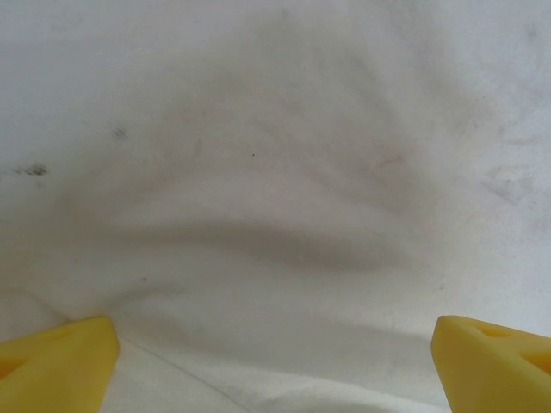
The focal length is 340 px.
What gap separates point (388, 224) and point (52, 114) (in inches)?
4.04

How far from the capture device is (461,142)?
4.57 inches

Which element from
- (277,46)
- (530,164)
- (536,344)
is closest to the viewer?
(536,344)

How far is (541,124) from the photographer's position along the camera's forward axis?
12.4cm

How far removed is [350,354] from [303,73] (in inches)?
3.65

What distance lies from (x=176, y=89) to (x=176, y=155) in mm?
18

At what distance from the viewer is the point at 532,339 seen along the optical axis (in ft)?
0.245

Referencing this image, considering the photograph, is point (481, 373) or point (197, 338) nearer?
point (481, 373)

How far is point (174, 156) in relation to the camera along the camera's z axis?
0.093 meters

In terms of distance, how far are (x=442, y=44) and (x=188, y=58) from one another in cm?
8.2

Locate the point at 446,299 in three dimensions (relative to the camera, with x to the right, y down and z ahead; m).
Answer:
(0.064, 0.034, 0.122)

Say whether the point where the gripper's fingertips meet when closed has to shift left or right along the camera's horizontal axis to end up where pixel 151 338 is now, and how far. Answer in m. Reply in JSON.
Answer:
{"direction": "left", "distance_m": 0.035}

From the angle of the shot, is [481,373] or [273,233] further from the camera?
[273,233]

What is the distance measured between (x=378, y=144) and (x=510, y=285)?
8.0cm

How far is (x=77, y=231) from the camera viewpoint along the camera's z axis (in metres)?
0.089

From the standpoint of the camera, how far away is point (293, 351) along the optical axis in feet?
0.358

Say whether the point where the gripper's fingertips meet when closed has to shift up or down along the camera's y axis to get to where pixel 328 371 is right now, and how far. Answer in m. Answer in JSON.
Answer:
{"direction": "down", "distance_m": 0.020}

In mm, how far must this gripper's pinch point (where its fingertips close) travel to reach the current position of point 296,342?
20

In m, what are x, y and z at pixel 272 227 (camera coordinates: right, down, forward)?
(0.001, 0.006, 0.102)

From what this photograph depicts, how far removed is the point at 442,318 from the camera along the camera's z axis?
89 millimetres

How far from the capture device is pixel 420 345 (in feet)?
0.399

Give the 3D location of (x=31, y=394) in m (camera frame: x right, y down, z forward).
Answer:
(-0.045, 0.035, 0.063)

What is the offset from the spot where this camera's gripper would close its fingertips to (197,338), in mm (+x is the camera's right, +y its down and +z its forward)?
(-23, 4, 8)

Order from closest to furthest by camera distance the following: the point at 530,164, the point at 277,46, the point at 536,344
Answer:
the point at 536,344, the point at 277,46, the point at 530,164

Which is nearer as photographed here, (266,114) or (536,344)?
(536,344)

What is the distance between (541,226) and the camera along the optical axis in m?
0.130
